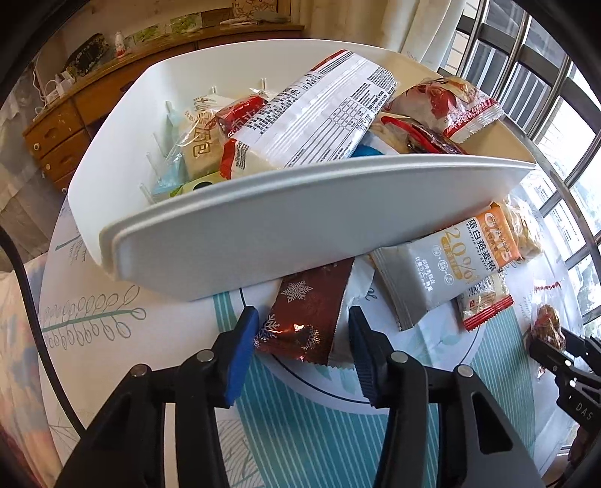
What's the z-distance of point (218, 352) from the camera?
7.9 cm
Find the distance between point (171, 353) and the camera.
11.1 cm
How far back from the lens is point (286, 371)?
11.3 cm
Any idea how far point (265, 275) is from point (171, 353)?
7.4 cm
Point (131, 132) and point (425, 76): which of them is farther from the lens?
Point (425, 76)
From this vantage point, how far off is point (265, 275)?
12.2 cm
What's the camera's distance to point (477, 208)?
13.0 cm
Taking depth into account, what's the distance between point (477, 208) and point (286, 371)?
16.9 cm
